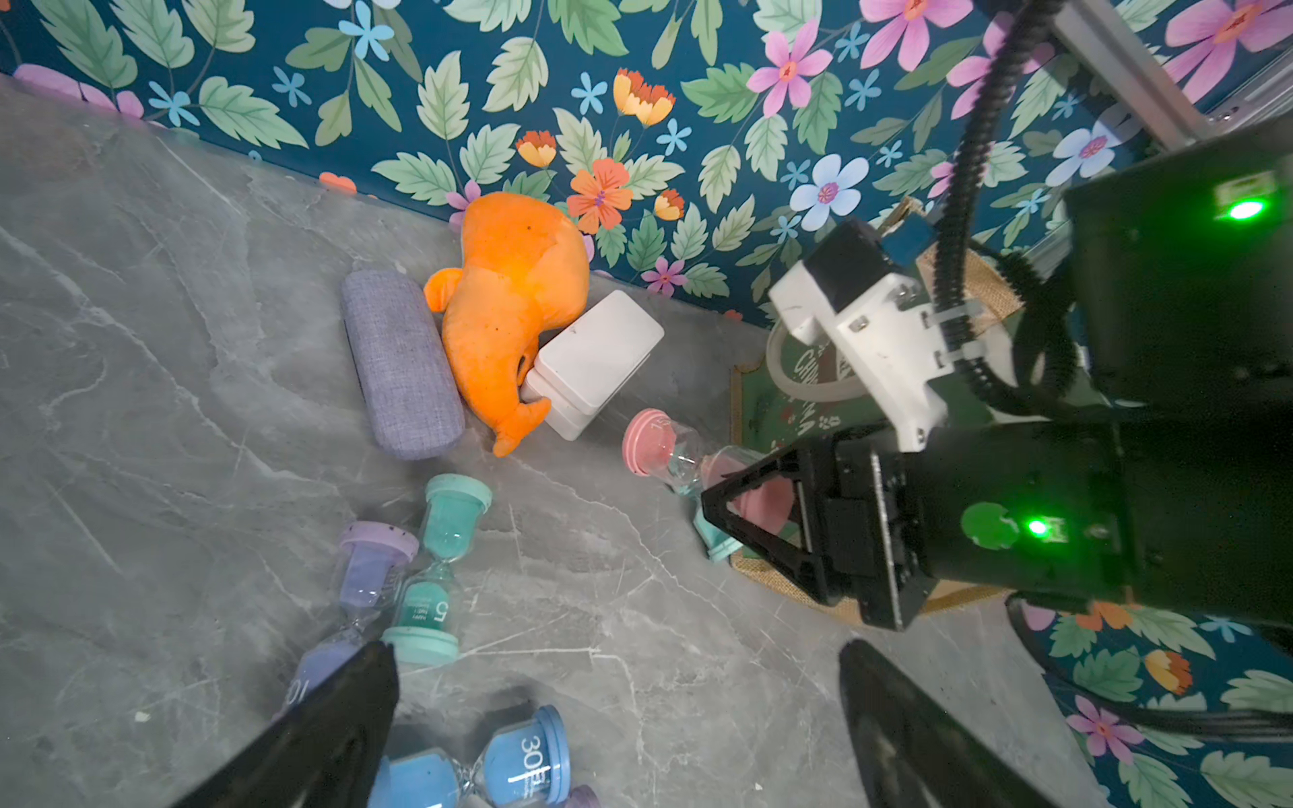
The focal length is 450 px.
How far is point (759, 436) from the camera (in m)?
0.463
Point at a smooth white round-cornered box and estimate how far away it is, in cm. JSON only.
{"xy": [594, 357], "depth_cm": 39.0}
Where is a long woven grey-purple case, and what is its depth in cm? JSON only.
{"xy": [403, 364], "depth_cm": 32.1}
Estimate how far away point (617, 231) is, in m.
0.528
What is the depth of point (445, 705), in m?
0.265
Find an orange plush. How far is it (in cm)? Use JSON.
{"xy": [510, 308], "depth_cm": 36.1}
